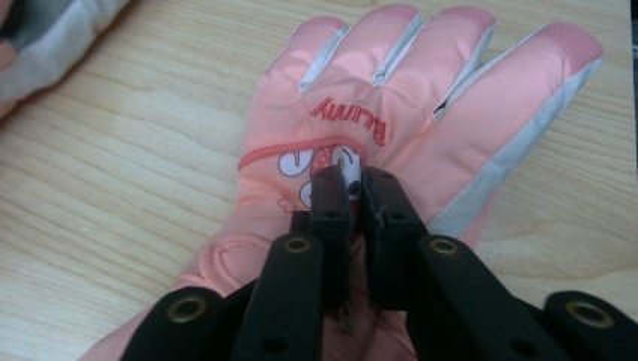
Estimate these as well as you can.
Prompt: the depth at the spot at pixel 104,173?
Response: around 13.7 cm

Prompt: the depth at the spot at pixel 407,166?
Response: around 11.1 cm

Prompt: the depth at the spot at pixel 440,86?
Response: around 11.2 cm

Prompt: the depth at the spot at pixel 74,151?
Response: around 14.1 cm

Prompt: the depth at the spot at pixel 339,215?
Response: around 7.8 cm

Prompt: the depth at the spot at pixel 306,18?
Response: around 17.5 cm

